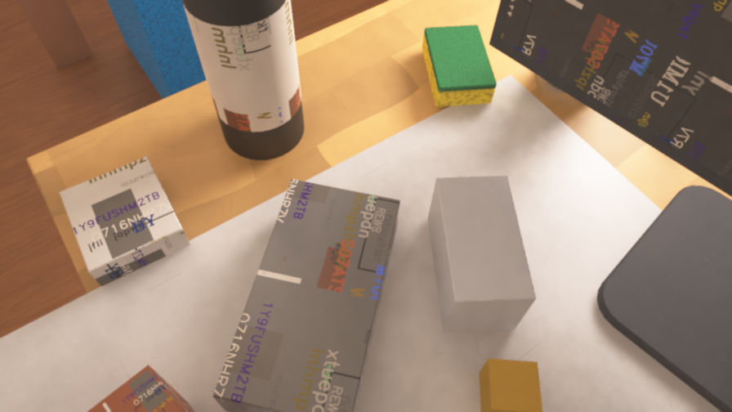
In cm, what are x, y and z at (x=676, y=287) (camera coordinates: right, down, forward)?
(24.1, 6.3, 42.9)

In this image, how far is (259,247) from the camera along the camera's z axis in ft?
1.48

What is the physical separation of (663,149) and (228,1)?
1.032 ft

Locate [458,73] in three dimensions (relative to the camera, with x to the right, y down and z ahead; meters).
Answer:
(0.088, -0.126, 0.526)

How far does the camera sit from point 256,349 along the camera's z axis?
1.198 feet

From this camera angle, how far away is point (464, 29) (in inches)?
22.05

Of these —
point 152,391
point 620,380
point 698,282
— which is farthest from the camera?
point 698,282

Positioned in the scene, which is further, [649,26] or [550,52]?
[550,52]

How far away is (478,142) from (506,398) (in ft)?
0.80

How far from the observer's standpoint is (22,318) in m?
1.39

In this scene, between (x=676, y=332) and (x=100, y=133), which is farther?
(x=100, y=133)

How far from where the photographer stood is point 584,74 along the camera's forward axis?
0.40 metres

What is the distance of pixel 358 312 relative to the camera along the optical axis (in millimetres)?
380

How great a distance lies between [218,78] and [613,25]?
0.28m

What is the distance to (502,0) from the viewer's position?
412 millimetres

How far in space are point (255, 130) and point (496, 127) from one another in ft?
0.74

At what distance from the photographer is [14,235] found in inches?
59.86

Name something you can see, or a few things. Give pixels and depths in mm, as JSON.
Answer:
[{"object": "sponge", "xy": [458, 65], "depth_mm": 531}, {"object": "box", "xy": [312, 304], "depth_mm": 383}, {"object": "block", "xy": [478, 255], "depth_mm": 384}]
